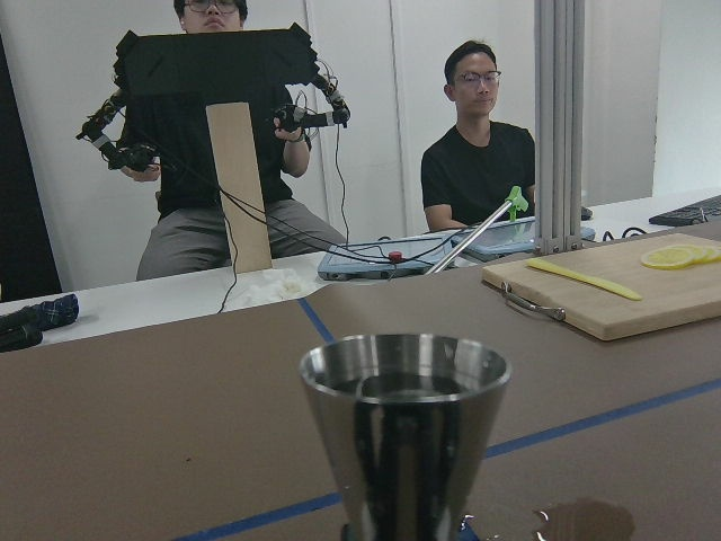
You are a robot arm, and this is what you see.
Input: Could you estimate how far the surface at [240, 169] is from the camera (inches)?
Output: 48.4 inches
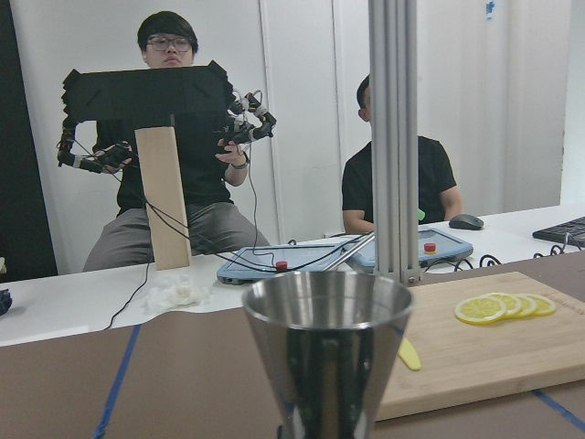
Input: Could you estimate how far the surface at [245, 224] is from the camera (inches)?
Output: 59.1 inches
